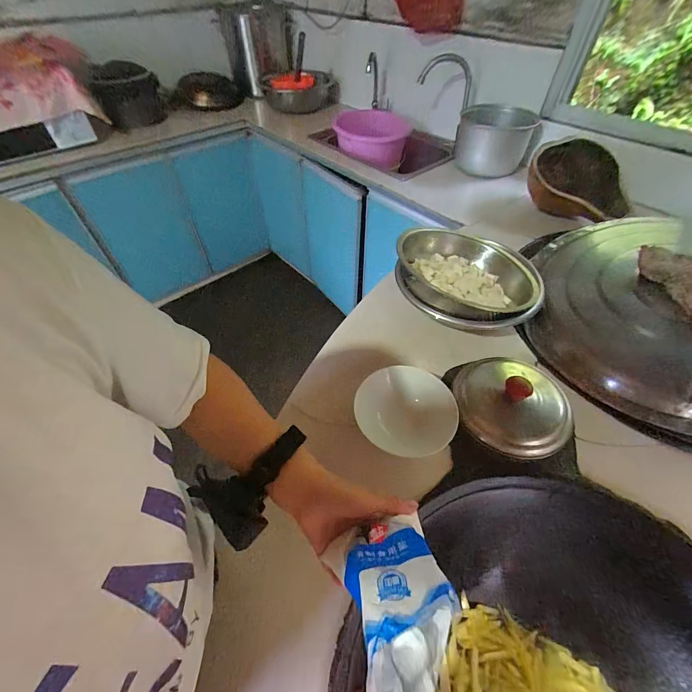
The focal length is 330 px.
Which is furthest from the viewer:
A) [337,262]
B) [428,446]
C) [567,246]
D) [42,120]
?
[337,262]

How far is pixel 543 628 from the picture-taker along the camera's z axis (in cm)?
45.8

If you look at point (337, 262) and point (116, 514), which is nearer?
point (116, 514)

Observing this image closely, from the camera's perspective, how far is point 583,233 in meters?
0.742

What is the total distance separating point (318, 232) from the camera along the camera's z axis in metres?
1.594

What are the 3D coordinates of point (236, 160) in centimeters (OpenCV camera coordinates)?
(-48.5, -82.2, 146.4)

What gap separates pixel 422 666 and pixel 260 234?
5.935 feet

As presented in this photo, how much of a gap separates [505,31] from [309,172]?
0.761m

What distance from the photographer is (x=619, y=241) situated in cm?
68.2

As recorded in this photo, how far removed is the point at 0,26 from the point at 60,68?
41.7cm

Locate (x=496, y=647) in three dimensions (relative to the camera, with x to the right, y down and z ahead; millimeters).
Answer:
(203, 408, 448)

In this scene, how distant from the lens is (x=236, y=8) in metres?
1.401

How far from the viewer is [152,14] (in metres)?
1.245

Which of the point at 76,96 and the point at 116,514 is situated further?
the point at 76,96

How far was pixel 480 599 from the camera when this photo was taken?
47.2cm

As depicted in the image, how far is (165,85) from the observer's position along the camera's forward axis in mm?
1481

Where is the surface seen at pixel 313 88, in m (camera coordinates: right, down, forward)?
(-0.149, -1.169, 1.499)

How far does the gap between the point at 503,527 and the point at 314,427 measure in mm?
315

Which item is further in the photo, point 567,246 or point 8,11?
point 8,11

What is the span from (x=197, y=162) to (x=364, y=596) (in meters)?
1.656

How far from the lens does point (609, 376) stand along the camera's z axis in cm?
56.8

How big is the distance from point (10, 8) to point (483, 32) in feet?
5.417

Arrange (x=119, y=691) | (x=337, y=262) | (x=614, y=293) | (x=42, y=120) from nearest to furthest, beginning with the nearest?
(x=119, y=691), (x=614, y=293), (x=42, y=120), (x=337, y=262)
